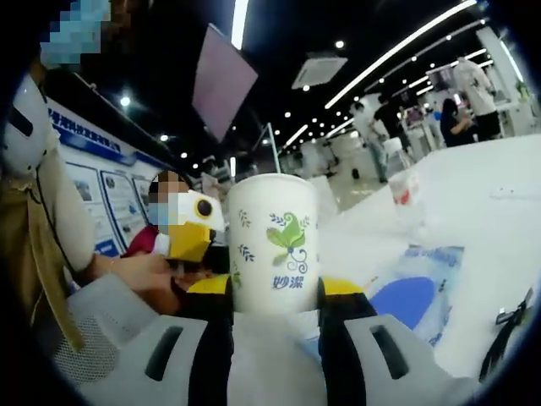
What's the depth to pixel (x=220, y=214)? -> around 22.8 centimetres
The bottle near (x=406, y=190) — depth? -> around 23.8 centimetres
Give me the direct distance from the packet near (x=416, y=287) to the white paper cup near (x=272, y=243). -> around 19.3 centimetres
